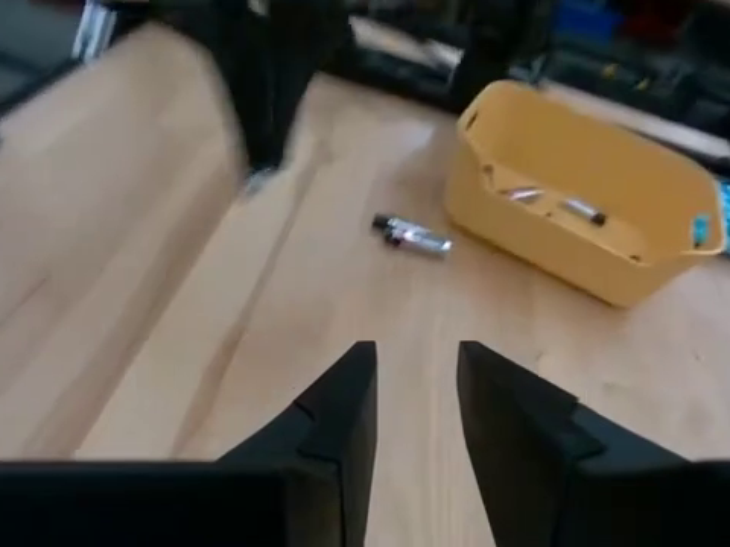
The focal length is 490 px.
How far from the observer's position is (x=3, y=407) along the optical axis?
0.232 meters

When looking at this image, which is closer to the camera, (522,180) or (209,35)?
(209,35)

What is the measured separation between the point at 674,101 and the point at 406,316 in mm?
2319

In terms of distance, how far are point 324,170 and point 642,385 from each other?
11.56 inches

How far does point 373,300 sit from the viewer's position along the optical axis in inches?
13.10

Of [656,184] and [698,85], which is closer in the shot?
[656,184]

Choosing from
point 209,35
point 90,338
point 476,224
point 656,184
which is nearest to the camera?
point 209,35

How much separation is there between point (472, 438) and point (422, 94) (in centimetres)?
50.2

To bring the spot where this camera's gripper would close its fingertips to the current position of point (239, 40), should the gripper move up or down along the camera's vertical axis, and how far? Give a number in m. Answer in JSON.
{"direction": "up", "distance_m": 0.124}

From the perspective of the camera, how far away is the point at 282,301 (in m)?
0.314

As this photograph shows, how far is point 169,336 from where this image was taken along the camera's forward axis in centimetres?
27.8

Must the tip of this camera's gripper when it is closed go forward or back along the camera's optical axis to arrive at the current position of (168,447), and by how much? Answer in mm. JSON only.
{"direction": "forward", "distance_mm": 128}

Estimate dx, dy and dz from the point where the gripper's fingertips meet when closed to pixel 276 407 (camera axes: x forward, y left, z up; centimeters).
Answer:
(15.5, 6.0, -5.4)

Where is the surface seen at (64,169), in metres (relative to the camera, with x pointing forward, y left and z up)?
(0.351, 0.215, 0.074)

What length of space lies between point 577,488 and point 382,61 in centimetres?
54.7

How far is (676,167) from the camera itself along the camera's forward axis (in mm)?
412

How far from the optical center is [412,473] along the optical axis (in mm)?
256

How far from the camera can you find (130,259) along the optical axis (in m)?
0.310

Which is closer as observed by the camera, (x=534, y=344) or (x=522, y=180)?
(x=534, y=344)

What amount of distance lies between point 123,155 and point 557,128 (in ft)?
1.207

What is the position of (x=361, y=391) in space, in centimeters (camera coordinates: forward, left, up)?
(7.9, 0.1, -1.9)

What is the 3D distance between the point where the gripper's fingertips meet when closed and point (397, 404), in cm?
18.2

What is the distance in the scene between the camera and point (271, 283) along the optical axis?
1.060 feet

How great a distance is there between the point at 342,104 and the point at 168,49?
0.189 metres

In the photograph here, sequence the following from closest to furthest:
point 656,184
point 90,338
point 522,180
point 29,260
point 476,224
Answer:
point 90,338, point 29,260, point 476,224, point 656,184, point 522,180

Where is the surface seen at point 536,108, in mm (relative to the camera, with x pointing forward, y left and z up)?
(440, -155, 149)

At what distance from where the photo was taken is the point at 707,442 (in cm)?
31.4
